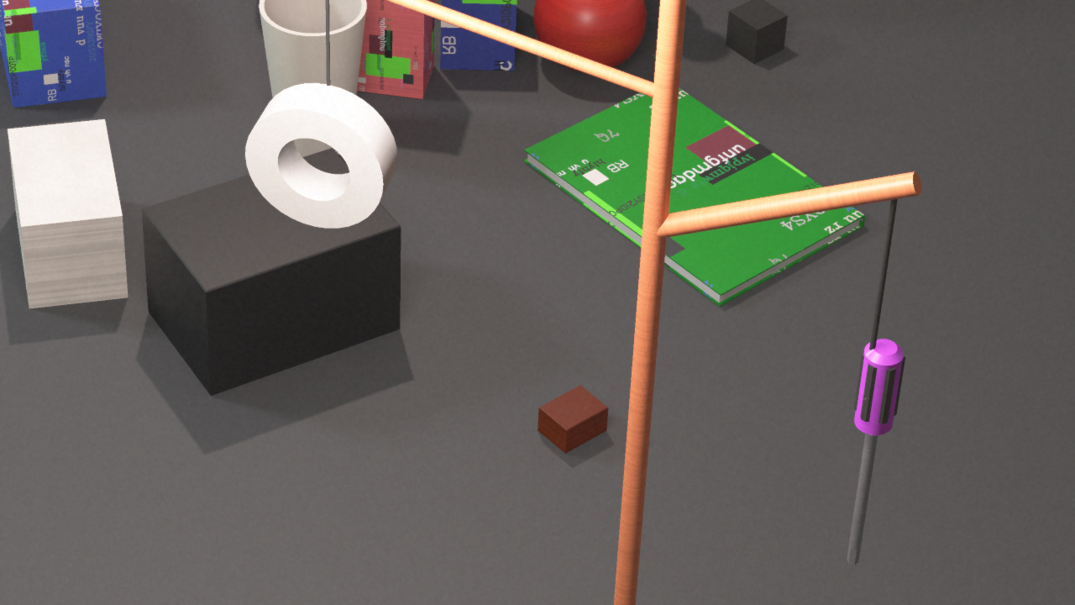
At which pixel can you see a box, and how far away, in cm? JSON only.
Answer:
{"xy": [265, 281], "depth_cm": 164.8}

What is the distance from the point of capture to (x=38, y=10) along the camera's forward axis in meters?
1.84

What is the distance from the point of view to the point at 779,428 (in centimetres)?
167.7

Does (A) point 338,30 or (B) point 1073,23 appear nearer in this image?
(A) point 338,30

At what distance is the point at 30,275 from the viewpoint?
171.7 cm

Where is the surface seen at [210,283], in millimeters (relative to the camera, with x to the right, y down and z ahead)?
(-183, -11, 1634)

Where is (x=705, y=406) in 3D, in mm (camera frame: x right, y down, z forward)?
(97, 60, 1689)

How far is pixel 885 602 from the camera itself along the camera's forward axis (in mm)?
1575

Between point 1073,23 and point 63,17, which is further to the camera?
point 1073,23

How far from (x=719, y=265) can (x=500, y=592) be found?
300mm

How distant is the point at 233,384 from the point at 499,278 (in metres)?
0.19

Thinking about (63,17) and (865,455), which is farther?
(63,17)

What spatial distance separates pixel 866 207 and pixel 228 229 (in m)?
0.42

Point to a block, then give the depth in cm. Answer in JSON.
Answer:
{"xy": [68, 213], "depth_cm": 170.3}

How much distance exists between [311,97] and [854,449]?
561 millimetres

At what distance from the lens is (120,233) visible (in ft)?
5.61

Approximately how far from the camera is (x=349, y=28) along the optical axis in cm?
178.7

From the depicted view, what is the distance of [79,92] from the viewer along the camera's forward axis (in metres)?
1.89

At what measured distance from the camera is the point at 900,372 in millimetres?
1219
